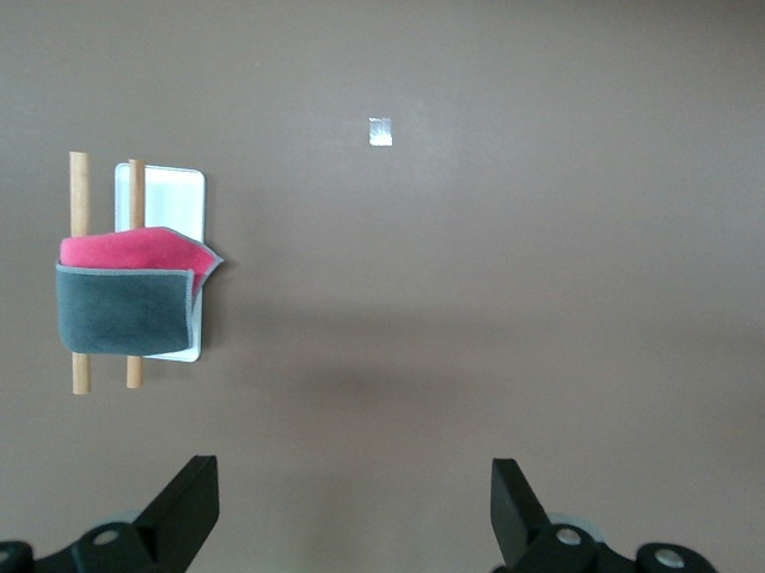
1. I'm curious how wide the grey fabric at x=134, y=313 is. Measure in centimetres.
I'd say 8.5 centimetres.
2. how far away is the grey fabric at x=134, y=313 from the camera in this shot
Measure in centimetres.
46.9 centimetres or so.
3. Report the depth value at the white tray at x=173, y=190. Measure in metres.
Its depth is about 0.555 metres.
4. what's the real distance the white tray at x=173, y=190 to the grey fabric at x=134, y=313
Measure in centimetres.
Just about 16.8 centimetres.
